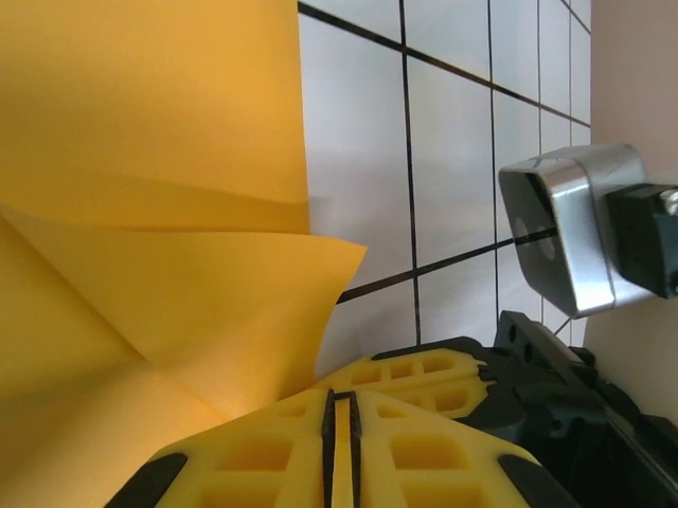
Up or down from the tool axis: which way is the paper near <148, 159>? In the gripper frame, the vertical direction toward the paper near <148, 159> is up.
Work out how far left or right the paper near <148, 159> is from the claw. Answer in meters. Around 0.05 m left.
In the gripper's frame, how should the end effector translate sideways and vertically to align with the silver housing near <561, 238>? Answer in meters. Move the gripper 0.06 m right and 0.03 m up.
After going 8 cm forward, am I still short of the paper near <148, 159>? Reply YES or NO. NO
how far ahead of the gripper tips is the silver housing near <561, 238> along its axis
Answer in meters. About 0.03 m along the axis.
